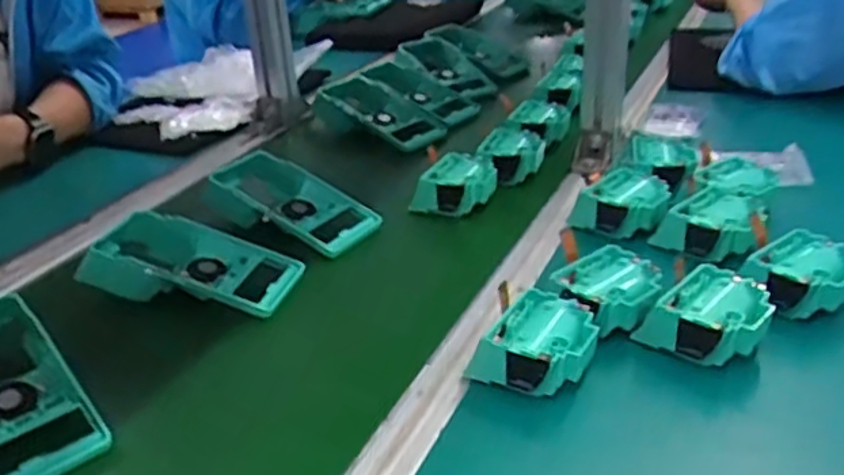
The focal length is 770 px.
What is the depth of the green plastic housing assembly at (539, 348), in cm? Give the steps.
Edges: (485, 333), (589, 363)
True size ≈ 7.6 cm
Size in the image = √((589 − 485)² + (363 − 333)²) = 108 px
Depth = focal length × true size / size in the image = 770 × 7.6 / 108 = 54.2 cm
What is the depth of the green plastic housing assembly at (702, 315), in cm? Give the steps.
Edges: (660, 297), (763, 336)
True size ≈ 7.9 cm
Size in the image = √((763 − 660)² + (336 − 297)²) = 110 px
Depth = focal length × true size / size in the image = 770 × 7.9 / 110 = 55.3 cm
